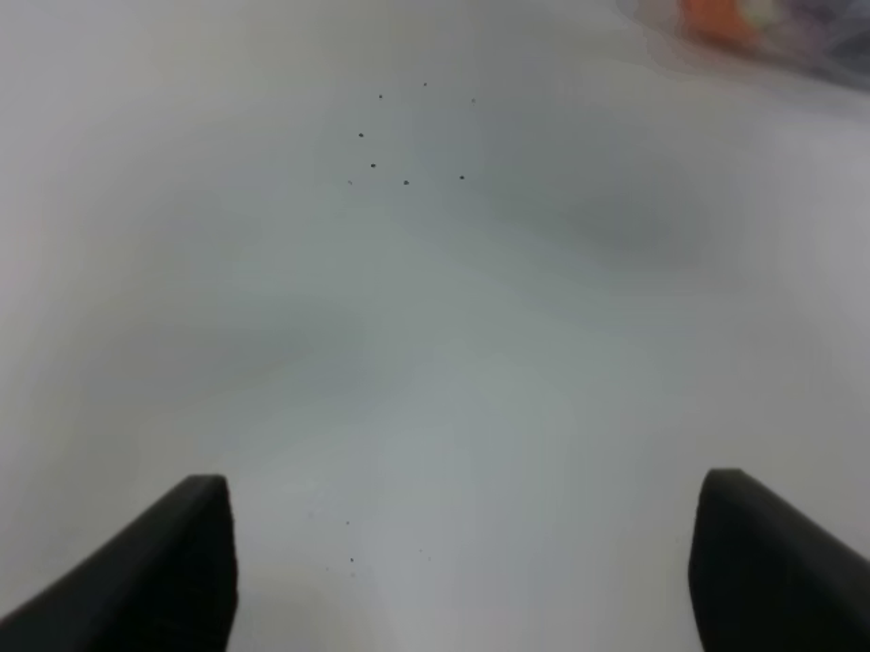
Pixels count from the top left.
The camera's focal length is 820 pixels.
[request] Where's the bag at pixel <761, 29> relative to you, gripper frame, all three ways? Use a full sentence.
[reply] Seen from the gripper's frame, the fingertips reach the bag at pixel <761, 29> by moving 6.1 in to the right, 2.0 in up and 13.1 in forward.
